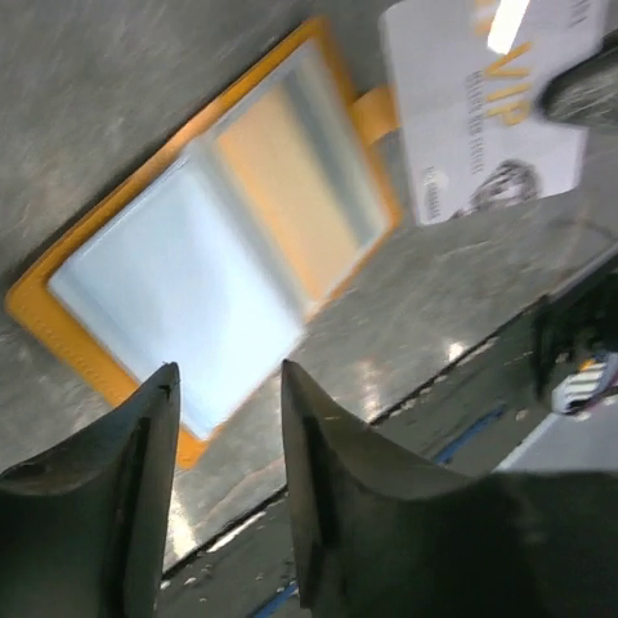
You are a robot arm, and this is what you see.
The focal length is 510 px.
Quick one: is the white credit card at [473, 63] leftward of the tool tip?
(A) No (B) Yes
(A)
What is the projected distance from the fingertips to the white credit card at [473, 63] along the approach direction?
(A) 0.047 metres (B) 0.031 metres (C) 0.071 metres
(C)
